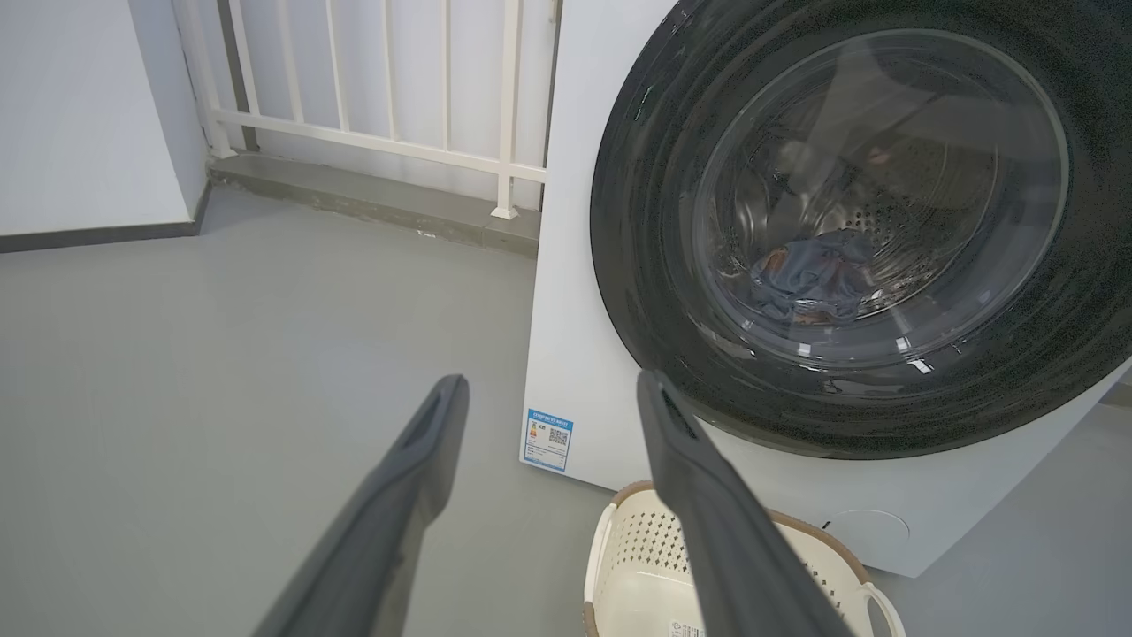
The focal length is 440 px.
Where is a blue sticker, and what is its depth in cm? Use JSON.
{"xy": [548, 427], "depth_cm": 58.1}
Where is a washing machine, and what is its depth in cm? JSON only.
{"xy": [854, 193], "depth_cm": 37.1}
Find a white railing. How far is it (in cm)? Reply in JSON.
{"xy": [508, 171], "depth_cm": 116.5}
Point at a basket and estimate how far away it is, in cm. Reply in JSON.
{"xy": [642, 602], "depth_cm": 49.8}
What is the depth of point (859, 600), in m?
0.414
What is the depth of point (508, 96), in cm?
104.8
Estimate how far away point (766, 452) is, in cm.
49.9
